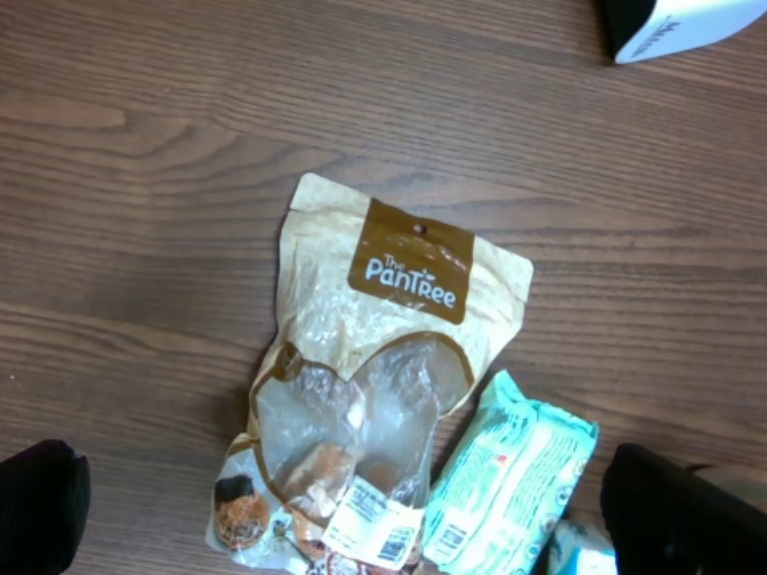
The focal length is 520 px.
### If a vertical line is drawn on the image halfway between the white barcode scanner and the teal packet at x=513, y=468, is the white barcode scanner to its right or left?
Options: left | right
right

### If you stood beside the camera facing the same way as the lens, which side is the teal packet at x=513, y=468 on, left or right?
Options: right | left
right

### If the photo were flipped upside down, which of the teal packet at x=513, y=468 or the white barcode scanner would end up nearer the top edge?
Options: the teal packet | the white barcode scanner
the teal packet

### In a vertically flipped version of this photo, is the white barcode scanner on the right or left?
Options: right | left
right

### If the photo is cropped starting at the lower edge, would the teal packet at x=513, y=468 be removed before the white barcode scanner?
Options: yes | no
yes

